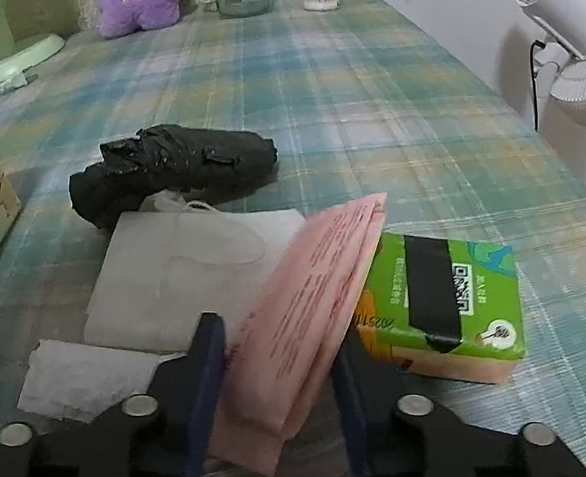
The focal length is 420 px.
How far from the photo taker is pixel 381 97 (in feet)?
0.974

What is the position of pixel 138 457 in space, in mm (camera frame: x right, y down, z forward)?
(-28, 41, 67)

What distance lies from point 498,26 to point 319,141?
2.089 ft

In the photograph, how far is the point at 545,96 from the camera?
583 mm

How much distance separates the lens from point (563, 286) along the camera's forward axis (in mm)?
162

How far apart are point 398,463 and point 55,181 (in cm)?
26.9

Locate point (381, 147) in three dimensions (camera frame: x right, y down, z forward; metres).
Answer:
(0.054, -0.055, 0.247)

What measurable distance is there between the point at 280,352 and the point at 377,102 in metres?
0.234

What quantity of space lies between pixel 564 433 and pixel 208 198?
0.198m

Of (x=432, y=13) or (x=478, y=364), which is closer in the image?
(x=478, y=364)

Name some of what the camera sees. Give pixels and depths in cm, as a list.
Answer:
- pink folded packet (312,297): 11.5 cm
- green tissue pack (447,291): 13.8 cm

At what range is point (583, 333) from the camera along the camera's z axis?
0.144m

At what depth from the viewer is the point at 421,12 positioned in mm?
627

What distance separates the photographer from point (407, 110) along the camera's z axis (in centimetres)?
28.1

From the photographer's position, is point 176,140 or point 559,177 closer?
point 176,140

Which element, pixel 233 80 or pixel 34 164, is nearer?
pixel 34 164

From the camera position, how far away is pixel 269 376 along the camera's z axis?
0.105 metres

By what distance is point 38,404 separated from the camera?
117mm
